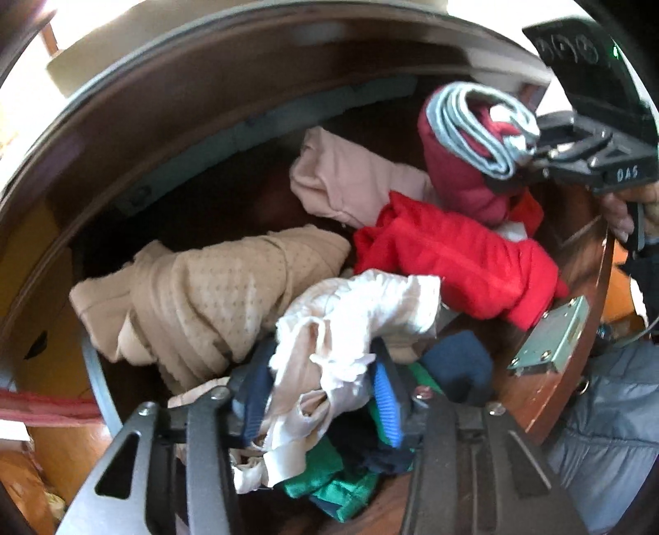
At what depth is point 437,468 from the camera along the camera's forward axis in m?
0.045

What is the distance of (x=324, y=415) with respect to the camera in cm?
9.5

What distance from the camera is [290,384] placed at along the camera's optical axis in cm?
9.4

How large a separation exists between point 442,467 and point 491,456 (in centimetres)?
1.5

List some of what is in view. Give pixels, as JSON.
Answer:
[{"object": "dark wooden drawer", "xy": [547, 395]}]

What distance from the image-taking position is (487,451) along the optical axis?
4.6 centimetres

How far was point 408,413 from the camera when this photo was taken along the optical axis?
70 millimetres

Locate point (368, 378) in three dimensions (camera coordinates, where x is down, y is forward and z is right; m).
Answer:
(0.041, 0.100, 0.019)

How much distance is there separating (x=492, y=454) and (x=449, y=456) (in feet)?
0.041

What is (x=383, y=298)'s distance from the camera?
10.0 cm

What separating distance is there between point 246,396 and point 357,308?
0.054 metres

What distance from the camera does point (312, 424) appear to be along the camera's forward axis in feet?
0.305

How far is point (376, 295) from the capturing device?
101mm

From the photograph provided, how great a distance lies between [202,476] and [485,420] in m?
0.081

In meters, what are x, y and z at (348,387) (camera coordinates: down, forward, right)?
(0.044, 0.098, 0.011)
